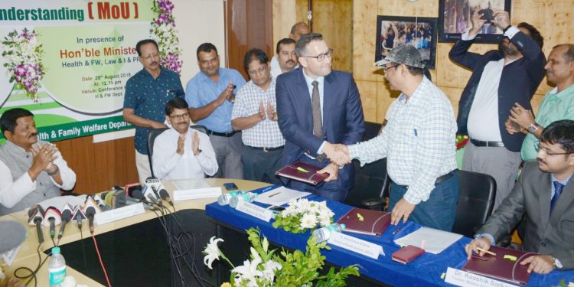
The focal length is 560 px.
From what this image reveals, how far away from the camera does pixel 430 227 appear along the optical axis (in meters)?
3.12

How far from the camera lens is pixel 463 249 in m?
2.70

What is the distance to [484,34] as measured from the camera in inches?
192

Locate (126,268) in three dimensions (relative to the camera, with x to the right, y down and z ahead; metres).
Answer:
(-1.05, 0.81, 3.67)

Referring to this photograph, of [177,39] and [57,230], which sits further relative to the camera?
[177,39]

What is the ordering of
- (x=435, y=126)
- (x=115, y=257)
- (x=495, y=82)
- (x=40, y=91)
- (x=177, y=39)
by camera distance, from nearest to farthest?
(x=435, y=126), (x=115, y=257), (x=495, y=82), (x=40, y=91), (x=177, y=39)

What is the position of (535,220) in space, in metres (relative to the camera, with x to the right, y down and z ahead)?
(1.29, 0.40, 2.92)

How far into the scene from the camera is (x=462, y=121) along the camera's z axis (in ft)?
14.8

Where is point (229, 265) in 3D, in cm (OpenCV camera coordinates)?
(-36, 75, 347)

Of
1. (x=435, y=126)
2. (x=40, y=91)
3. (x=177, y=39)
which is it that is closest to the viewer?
(x=435, y=126)

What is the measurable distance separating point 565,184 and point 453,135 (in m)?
0.60

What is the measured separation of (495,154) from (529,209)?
55.0 inches

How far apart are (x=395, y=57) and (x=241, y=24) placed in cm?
379

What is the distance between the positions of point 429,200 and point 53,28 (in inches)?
146

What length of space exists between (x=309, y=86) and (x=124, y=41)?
2.56m

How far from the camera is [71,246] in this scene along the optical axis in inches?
127

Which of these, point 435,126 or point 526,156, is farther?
point 526,156

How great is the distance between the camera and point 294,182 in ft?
13.1

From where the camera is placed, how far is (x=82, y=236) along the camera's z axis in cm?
314

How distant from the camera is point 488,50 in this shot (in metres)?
4.80

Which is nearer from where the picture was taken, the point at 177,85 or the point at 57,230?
the point at 57,230

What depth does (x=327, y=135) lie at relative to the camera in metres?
3.81

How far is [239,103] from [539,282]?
2949 millimetres
